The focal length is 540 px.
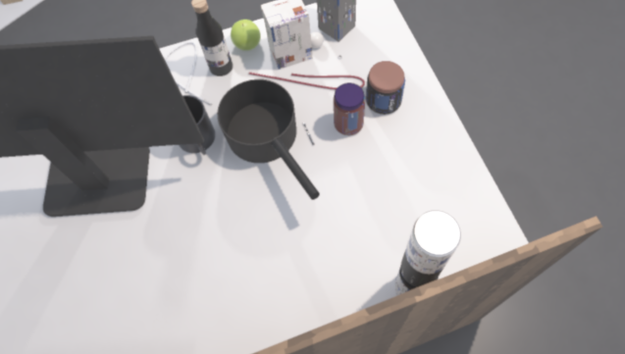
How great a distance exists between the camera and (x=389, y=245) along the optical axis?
1.143 metres

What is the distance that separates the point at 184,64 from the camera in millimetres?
1364

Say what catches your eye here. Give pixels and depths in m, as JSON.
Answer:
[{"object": "pot", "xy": [261, 123], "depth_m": 1.278}, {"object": "jar", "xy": [348, 109], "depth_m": 1.148}]

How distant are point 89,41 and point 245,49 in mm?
568

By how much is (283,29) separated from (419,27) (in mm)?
1078

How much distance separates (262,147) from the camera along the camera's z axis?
116.5 cm

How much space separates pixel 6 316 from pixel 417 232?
854 millimetres

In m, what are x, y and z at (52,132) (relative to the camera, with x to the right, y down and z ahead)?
(-0.464, -0.080, 0.992)

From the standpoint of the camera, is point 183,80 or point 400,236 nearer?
point 400,236

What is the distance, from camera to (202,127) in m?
1.188

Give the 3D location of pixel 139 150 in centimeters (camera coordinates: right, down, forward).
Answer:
(-39.4, -6.1, 125.7)

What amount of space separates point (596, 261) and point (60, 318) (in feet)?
5.057

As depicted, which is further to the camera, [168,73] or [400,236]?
[400,236]

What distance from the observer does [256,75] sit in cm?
133.4

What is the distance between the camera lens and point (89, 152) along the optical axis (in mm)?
1262

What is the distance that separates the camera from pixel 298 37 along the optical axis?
1.261 meters

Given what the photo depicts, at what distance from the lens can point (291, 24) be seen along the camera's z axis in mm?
1210

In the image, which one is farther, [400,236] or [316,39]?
[316,39]
